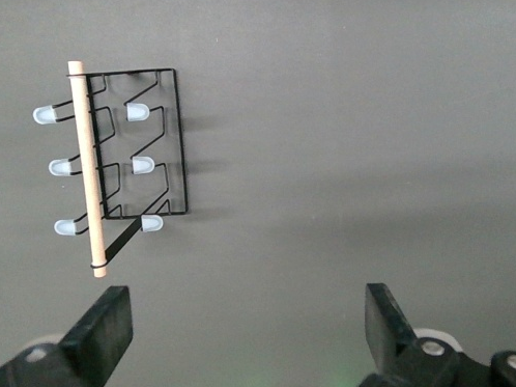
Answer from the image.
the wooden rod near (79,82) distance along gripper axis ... 26 centimeters
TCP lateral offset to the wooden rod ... Left by 19 centimeters
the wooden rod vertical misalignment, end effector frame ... Up by 12 centimeters
